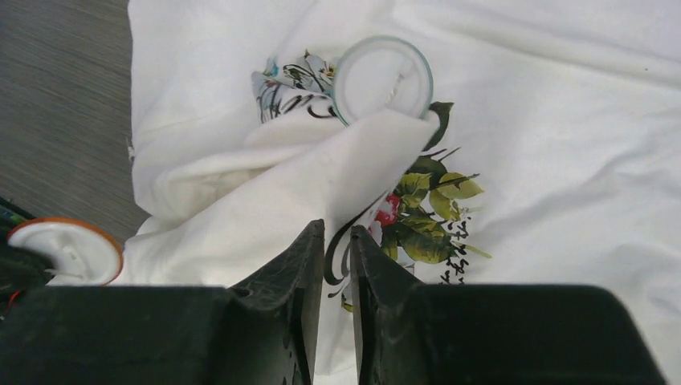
I'm trying to figure out how much farther back point (58,125) is than point (417,272). Any idea? Answer: approx. 8 centimetres
Which of the two, point (504,168) or point (20,134), is further from the camera? Answer: point (20,134)
What depth does the camera see point (583,207) at? Answer: approx. 22 centimetres
Which is more close to camera, point (606,261) or point (31,90)? Answer: point (606,261)
Straight-line distance, point (417,272) to point (31,90)? Answer: approx. 40 centimetres
